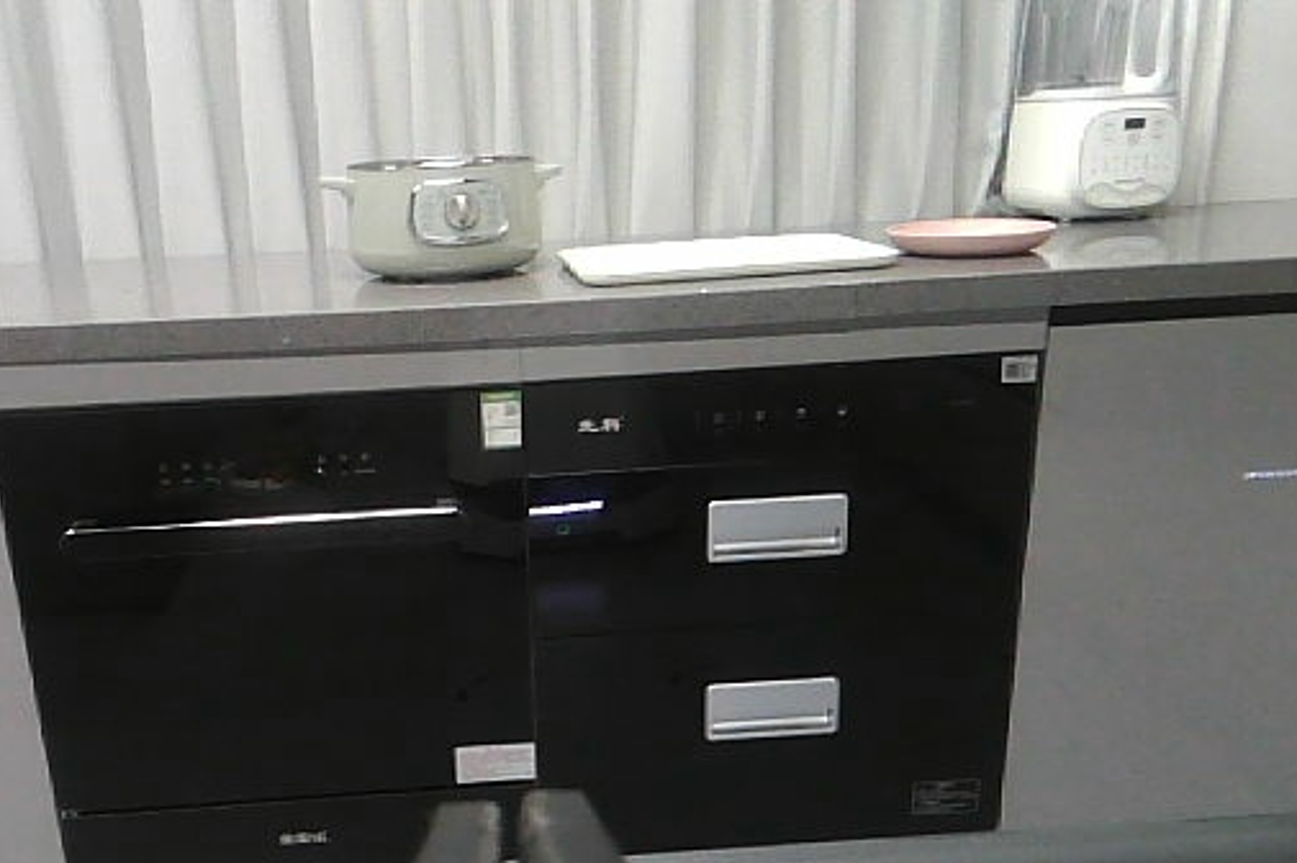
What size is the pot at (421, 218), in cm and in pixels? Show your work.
Actual span: about 22.7 cm
Endpoints: (349, 222), (536, 213)
Span in the image = sqrt((536 - 349)^2 + (222 - 213)^2) = 187 px
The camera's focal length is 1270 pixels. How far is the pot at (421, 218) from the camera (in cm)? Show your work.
Distance = focal length * actual span / span in the image = 1270 * 22.7 / 187 = 154.2 cm
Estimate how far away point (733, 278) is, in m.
1.45
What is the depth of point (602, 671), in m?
1.54
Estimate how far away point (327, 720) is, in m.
1.53
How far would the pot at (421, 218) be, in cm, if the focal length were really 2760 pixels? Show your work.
Distance = focal length * actual span / span in the image = 2760 * 22.7 / 187 = 335.0 cm
